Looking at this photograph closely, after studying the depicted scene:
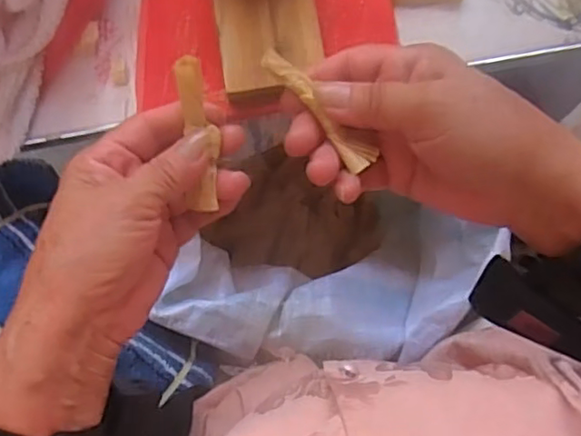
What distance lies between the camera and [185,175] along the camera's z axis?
29.3cm

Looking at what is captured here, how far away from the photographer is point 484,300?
0.316 metres

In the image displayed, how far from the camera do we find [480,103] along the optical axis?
258 millimetres

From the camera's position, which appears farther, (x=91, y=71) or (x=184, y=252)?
(x=184, y=252)

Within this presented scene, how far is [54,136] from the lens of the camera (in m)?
0.372

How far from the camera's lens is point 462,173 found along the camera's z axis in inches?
10.82

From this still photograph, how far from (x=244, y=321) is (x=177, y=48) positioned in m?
0.188

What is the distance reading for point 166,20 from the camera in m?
0.378

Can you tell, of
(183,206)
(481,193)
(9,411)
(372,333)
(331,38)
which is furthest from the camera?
(372,333)

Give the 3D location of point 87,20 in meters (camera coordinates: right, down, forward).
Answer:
(-0.127, -0.123, 0.374)

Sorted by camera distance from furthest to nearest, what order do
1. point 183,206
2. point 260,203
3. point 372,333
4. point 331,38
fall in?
point 260,203 > point 372,333 > point 331,38 > point 183,206

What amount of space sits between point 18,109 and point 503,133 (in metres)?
0.277

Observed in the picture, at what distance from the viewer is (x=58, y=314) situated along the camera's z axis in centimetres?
25.6

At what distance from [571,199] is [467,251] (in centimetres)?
22.0

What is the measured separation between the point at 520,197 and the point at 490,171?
1.9 cm

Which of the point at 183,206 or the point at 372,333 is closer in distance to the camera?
the point at 183,206

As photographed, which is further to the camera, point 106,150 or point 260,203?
point 260,203

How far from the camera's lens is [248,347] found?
0.429 m

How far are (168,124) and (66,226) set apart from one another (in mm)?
79

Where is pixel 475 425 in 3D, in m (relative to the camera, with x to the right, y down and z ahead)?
(0.074, 0.083, 0.241)

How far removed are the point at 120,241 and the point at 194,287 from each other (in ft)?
0.688

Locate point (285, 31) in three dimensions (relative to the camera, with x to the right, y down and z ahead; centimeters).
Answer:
(-0.3, -11.0, 35.5)

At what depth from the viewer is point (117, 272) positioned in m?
0.262
